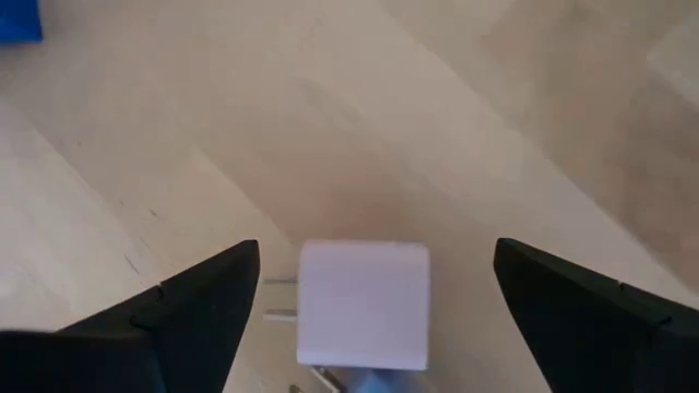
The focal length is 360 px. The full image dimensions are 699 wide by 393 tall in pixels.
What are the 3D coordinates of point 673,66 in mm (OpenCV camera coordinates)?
(115, -46, 125)

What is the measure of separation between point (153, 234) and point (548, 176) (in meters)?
0.159

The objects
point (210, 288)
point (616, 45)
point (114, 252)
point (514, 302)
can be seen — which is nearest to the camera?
point (210, 288)

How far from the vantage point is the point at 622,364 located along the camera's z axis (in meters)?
0.064

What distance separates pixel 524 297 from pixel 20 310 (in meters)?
0.206

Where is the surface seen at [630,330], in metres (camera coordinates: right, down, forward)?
(0.050, 0.024, 0.062)

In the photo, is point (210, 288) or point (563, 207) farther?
point (563, 207)

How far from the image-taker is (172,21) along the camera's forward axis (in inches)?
5.76

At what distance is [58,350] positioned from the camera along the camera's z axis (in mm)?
42

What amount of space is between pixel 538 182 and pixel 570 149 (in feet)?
0.054

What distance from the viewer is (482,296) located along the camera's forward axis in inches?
5.29

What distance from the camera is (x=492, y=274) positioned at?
13.4 cm

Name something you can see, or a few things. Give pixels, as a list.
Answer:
- lavender block [363, 302]

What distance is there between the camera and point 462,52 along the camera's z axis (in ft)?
0.436

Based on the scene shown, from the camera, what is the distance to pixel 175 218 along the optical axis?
148 mm

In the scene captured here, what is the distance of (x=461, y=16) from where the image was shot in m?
0.133
